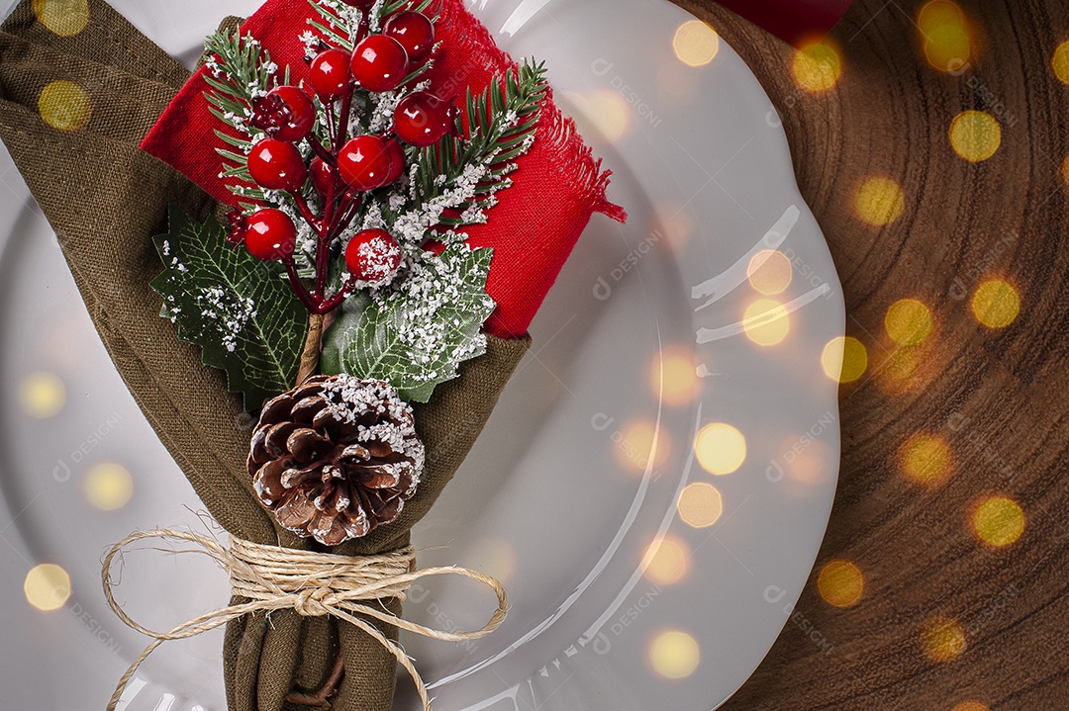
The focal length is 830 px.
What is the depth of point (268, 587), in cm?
23.6
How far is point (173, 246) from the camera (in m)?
0.224
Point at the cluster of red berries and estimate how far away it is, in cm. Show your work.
Position in the image: (345, 153)
Endpoints: (281, 260), (414, 13)
Apparent size = sqrt((414 - 281)^2 + (260 - 13)^2) = 281 px
Actual size ≈ 7.0 cm
Distance = focal length * actual size / apparent size = 830 * 7.0 / 281 = 20.7 cm
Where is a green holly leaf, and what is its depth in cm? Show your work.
Position in the image: (231, 308)
Endpoints: (169, 210), (289, 389)
Apparent size = sqrt((289 - 169)^2 + (389 - 210)^2) = 216 px
Actual size ≈ 5.8 cm
Distance = focal length * actual size / apparent size = 830 * 5.8 / 216 = 22.3 cm
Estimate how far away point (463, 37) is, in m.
0.234
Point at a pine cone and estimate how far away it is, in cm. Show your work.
Position in the image: (336, 458)
Endpoints: (256, 488), (413, 426)
Apparent size = sqrt((413 - 256)^2 + (488 - 426)^2) = 169 px
Actual size ≈ 4.2 cm
Distance = focal length * actual size / apparent size = 830 * 4.2 / 169 = 20.6 cm
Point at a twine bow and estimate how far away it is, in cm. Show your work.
Position in the image: (304, 592)
Endpoints: (105, 586), (506, 599)
Apparent size = sqrt((506 - 105)^2 + (599 - 586)^2) = 401 px
Actual size ≈ 11.3 cm
Distance = focal length * actual size / apparent size = 830 * 11.3 / 401 = 23.4 cm
